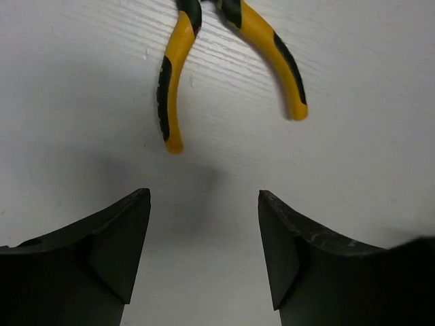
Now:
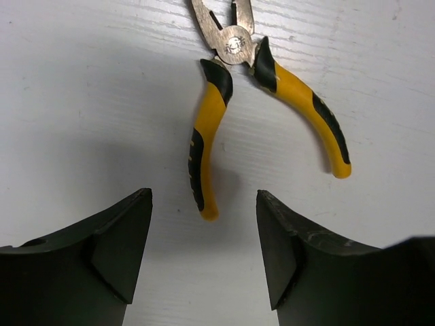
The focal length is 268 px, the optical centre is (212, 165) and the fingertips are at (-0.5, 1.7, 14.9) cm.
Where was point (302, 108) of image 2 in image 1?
[264, 45]
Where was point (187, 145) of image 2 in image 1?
[156, 75]
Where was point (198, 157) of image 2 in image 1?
[166, 83]
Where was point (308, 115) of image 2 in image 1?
[269, 52]
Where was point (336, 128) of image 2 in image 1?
[293, 66]
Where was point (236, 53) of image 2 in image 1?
out of view
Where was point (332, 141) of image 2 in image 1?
[290, 80]
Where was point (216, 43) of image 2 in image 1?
out of view
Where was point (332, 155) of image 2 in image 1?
[290, 94]
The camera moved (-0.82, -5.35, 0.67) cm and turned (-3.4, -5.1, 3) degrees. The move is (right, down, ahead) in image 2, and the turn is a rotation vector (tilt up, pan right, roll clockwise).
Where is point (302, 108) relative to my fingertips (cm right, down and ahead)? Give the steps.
In image 1: (264, 45)
Lens distortion: small
With the camera's turn undone = (264, 45) rotated by (3.4, 5.1, -3) degrees = (284, 19)
Shift in y = 19 - 108 = -89 px
Pixels from centre = 19 - 165 = -146 px
Depth = (focal length × move down - pixels from centre × move ahead) / shift = (268 × (-5.35) - (-146) × 0.67) / (-89) = (-1433.8 - (-97.82)) / (-89) = -1335.98 / (-89) = 15.0 cm
Right of the camera = (x - centre x) × depth / focal length = (302 - 212) × 15.0 / 268 = 5.0 cm
Down from the camera = (y - centre y) × depth / focal length = (108 - 165) × 15.0 / 268 = -3.2 cm
Offset = (right, down, depth) - fingertips = (5.0, -3.2, 15.0) - (-0.5, 1.7, 14.9) = (5.5, -4.9, 0.1) cm
Between the fingers? no
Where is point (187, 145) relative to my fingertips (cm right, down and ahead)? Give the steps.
In image 1: (156, 75)
Lens distortion: small
With the camera's turn undone = (156, 75) rotated by (3.4, 5.1, -3) degrees = (175, 61)
Shift in y = 61 - 145 = -84 px
Pixels from centre = 61 - 165 = -104 px
Depth = (focal length × move down - pixels from centre × move ahead) / shift = (268 × (-5.35) - (-104) × 0.67) / (-84) = (-1433.8 - (-69.68)) / (-84) = -1364.12 / (-84) = 16.2 cm
Right of the camera = (x - centre x) × depth / focal length = (187 - 212) × 16.2 / 268 = -1.5 cm
Down from the camera = (y - centre y) × depth / focal length = (145 - 165) × 16.2 / 268 = -1.2 cm
Offset = (right, down, depth) - fingertips = (-1.5, -1.2, 16.2) - (-0.5, 1.7, 14.9) = (-1.0, -2.9, 1.3) cm
Between the fingers? no
